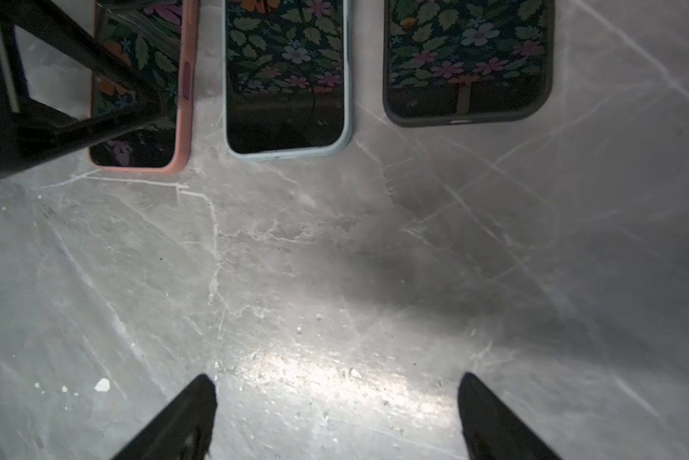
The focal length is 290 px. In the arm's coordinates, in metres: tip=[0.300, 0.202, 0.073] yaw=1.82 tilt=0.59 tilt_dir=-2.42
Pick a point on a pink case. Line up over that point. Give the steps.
Pink case: at (185, 125)
Going straight down, the gripper lands at: (362, 331)
Gap right in the image ≈ -0.110 m
Gap up in the image ≈ 0.112 m
Image right, in the arm's axes = (cos(yaw), sin(yaw)) = (cos(1.82), sin(1.82)) = (-0.247, 0.969)
Image up, in the arm's axes = (-sin(yaw), cos(yaw)) = (-0.969, -0.247)
Move = gap right × image right + gap up × image up = -0.110 × (-0.247, 0.969) + 0.112 × (-0.969, -0.247) = (-0.081, -0.134) m
Goal = tip + move = (0.300, 0.202) + (-0.081, -0.134) = (0.219, 0.068) m
Length of the move = √((-0.081)² + (-0.134)²) = 0.157 m
Lined up already (within 0.02 m)? 0.157 ≥ 0.02, so no
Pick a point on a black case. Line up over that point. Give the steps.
Black case: at (463, 121)
Going straight down, the gripper lands at: (362, 331)
Gap right in the image ≈ 0.050 m
Gap up in the image ≈ 0.098 m
Image right, in the arm's axes = (cos(yaw), sin(yaw)) = (cos(1.82), sin(1.82)) = (-0.247, 0.969)
Image up, in the arm's axes = (-sin(yaw), cos(yaw)) = (-0.969, -0.247)
Move = gap right × image right + gap up × image up = 0.050 × (-0.247, 0.969) + 0.098 × (-0.969, -0.247) = (-0.107, 0.024) m
Goal = tip + move = (0.300, 0.202) + (-0.107, 0.024) = (0.193, 0.226) m
Length of the move = √((-0.107)² + 0.024²) = 0.110 m
Lined up already (within 0.02 m)? 0.110 ≥ 0.02, so no
